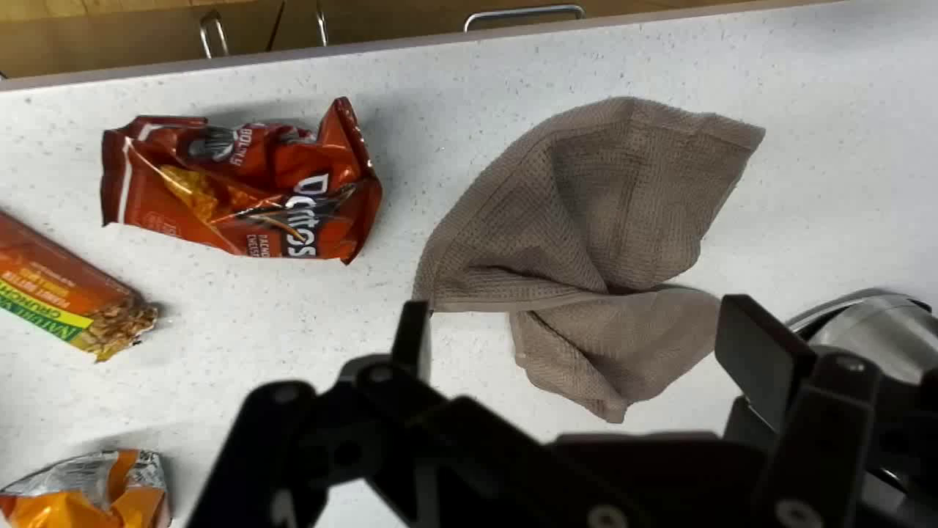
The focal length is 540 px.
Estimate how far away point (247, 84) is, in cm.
30.4
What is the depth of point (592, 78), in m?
0.352
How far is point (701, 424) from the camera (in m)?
0.600
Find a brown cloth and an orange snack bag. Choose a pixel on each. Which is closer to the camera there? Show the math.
Brown cloth: pixel (574, 226), depth ≈ 38.0 cm
Orange snack bag: pixel (259, 189), depth ≈ 28.3 cm
Comparison: 28.3 < 38.0
Answer: orange snack bag
